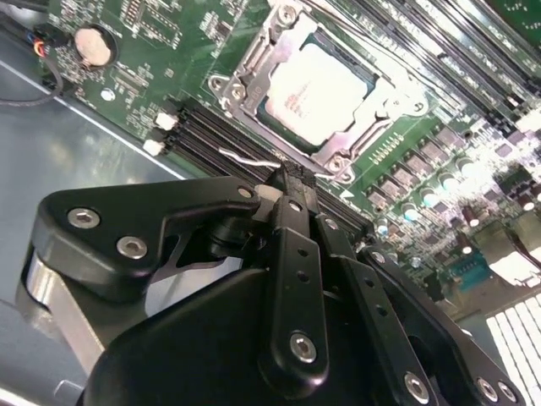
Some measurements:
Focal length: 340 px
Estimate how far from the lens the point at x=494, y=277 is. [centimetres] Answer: 21.2
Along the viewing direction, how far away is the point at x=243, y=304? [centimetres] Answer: 7.4
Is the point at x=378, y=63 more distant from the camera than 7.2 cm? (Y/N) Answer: Y
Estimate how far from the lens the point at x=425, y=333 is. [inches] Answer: 3.7
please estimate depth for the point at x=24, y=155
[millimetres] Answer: 218
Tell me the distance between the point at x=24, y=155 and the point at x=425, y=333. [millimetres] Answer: 249
